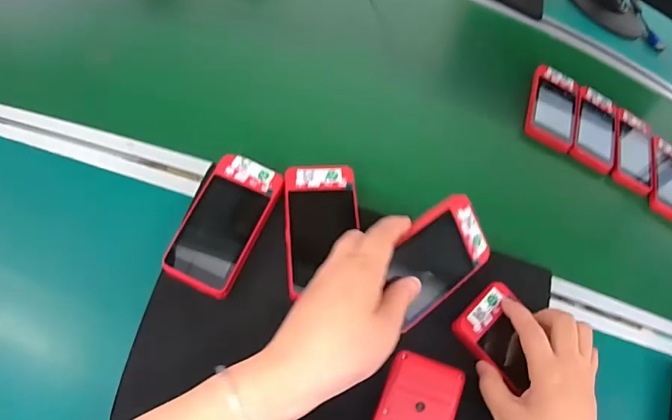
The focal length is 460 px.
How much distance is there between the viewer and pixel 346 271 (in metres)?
0.293

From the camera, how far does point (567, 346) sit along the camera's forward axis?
313 millimetres

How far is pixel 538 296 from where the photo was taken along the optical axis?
1.331ft

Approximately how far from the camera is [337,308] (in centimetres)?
27.3

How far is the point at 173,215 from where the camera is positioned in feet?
1.350

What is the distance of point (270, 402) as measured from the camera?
0.241 meters

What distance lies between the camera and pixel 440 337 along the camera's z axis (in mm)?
373
